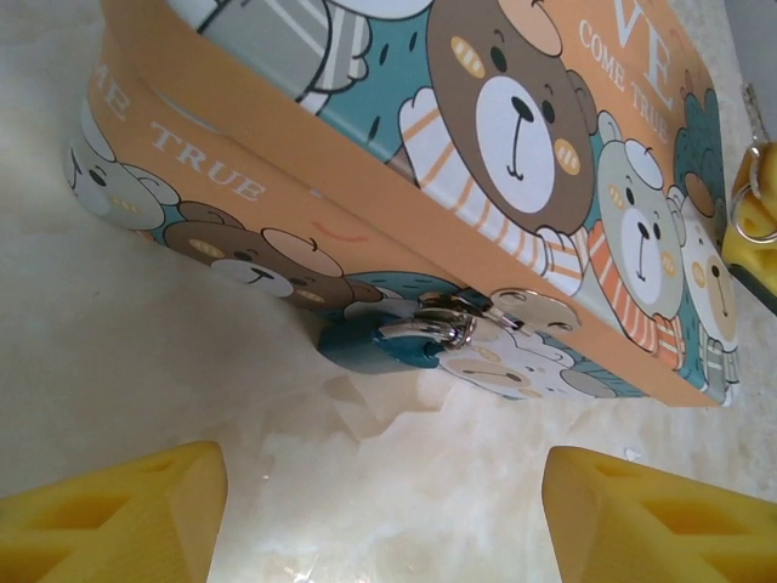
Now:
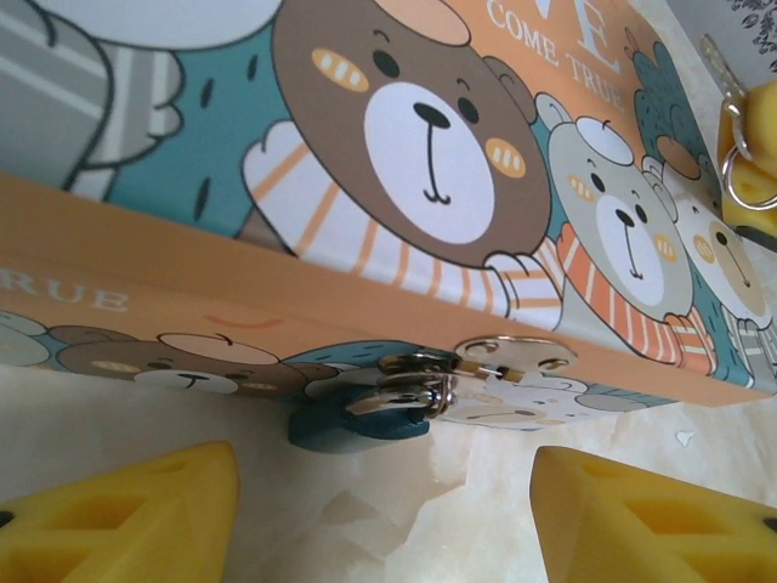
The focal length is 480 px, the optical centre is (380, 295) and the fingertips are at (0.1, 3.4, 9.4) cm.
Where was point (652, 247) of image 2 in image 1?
[658, 260]
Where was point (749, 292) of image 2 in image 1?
[725, 320]
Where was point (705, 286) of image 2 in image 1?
[691, 303]
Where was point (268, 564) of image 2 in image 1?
[274, 404]
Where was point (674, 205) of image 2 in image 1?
[684, 233]
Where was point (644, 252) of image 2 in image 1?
[651, 261]
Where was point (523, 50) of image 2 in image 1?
[599, 71]
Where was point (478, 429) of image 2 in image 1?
[465, 382]
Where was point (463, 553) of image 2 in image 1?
[423, 463]
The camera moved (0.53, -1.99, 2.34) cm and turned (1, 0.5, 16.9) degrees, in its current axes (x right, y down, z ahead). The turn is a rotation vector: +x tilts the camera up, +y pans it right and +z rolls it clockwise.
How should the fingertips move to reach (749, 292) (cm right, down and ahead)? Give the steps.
Match in image 1: (725, 320)
Lens distortion: small
Corrected for the turn = (725, 320) rotated by (-1, -0.5, -16.9) degrees = (712, 228)
Disparity in y = 228 - 292 = -64 px
Pixels from centre = 228 - 295 = -67 px
Depth = (focal length * move down - pixels from centre * move ahead) / disparity = (480 * (-1.99) - (-67) * 2.34) / (-64) = (-955.2 - (-156.78)) / (-64) = -798.42 / (-64) = 12.5 cm
Right of the camera: about 9.8 cm
Down from the camera: about -0.1 cm
From the fingertips = (right, down, depth) - fingertips = (9.8, -0.1, 12.5) - (0.1, 3.4, 9.4) = (9.7, -3.5, 3.1) cm
Would the fingertips close on that exact spot? no
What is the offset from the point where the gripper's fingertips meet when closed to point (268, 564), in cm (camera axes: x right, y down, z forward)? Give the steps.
Match in image 1: (274, 404)
Lens distortion: small
Corrected for the turn = (274, 404) rotated by (-1, -0.5, -16.9) degrees = (307, 440)
Disparity in y = 440 - 564 = -124 px
Pixels from centre = 440 - 295 = 145 px
Depth = (focal length * move down - pixels from centre * move ahead) / disparity = (480 * (-1.99) - 145 * 2.34) / (-124) = (-955.2 - 339.3) / (-124) = -1294.5 / (-124) = 10.4 cm
Right of the camera = (x - centre x) * depth / focal length = (268 - 380) * 10.4 / 480 = -2.4 cm
Down from the camera = (y - centre y) * depth / focal length = (564 - 295) * 10.4 / 480 = 5.8 cm
From the fingertips = (right, down, depth) - fingertips = (-2.4, 5.8, 10.4) - (0.1, 3.4, 9.4) = (-2.5, 2.4, 1.0) cm
Would the fingertips close on that exact spot? no
